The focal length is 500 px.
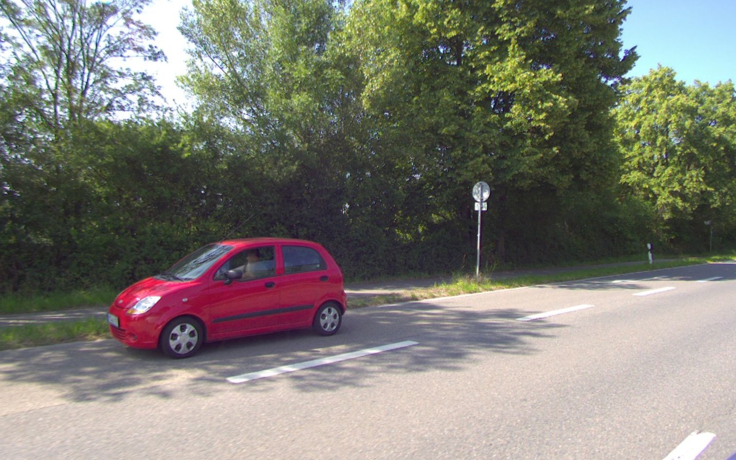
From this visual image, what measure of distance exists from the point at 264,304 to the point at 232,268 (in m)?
0.69

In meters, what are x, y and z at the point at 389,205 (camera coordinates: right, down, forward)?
(0.75, -0.89, 18.69)

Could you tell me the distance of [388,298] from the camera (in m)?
11.6

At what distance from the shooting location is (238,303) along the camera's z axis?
21.6 ft

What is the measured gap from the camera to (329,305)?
7.66 m

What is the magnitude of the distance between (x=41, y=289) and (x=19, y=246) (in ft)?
3.73

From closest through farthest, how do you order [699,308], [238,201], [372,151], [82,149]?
[699,308]
[82,149]
[238,201]
[372,151]

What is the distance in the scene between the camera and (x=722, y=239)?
170 feet

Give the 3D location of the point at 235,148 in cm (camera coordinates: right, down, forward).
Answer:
(-415, -246, 1527)

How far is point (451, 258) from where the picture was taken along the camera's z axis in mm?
21108

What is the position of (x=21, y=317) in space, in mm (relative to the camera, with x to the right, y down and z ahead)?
(-6690, 1633, 9103)

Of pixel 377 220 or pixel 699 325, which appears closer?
pixel 699 325

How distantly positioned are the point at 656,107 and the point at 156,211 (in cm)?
3984

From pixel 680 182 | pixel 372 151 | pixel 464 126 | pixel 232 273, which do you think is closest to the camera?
pixel 232 273

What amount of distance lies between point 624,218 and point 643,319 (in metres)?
26.1

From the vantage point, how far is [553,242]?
1100 inches

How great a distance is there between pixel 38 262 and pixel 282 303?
27.0ft

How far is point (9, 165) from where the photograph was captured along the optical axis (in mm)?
11450

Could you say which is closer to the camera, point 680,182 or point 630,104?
point 680,182

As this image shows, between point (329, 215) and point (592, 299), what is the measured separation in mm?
8212

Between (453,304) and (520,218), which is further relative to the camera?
(520,218)

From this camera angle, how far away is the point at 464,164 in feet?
60.2

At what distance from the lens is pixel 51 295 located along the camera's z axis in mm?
10770
